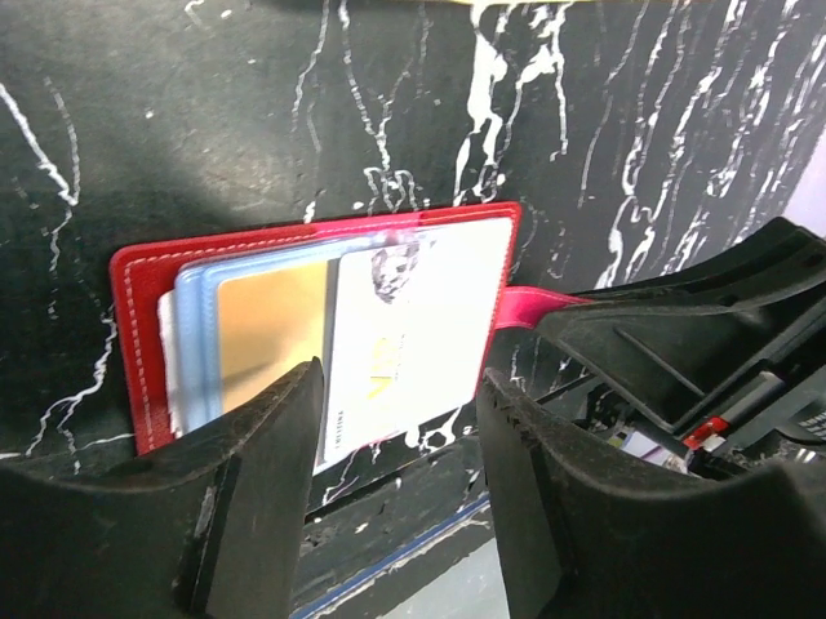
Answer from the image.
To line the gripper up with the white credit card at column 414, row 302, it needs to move 0.6 cm right.
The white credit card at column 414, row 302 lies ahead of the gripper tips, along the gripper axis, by 4.5 cm.
